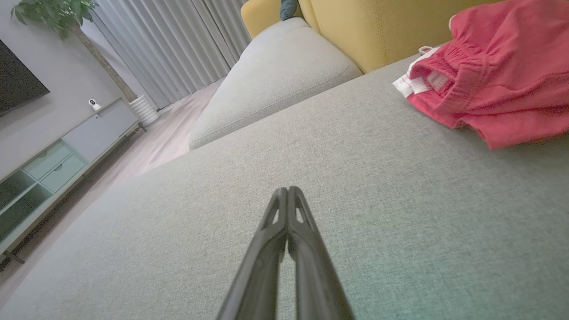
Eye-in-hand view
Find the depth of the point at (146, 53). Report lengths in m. Estimated at 3.56m.
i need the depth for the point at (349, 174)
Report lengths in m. Maybe 0.21m.
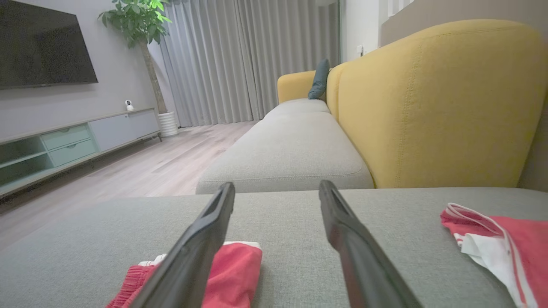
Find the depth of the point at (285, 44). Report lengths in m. Estimated at 3.35m.
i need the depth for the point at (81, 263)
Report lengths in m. Maybe 0.31m.
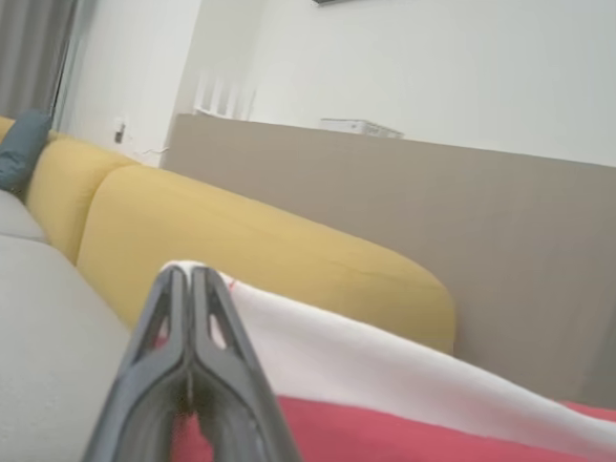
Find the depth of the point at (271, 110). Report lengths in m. Estimated at 1.91m.
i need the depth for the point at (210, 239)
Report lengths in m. Maybe 1.00m.
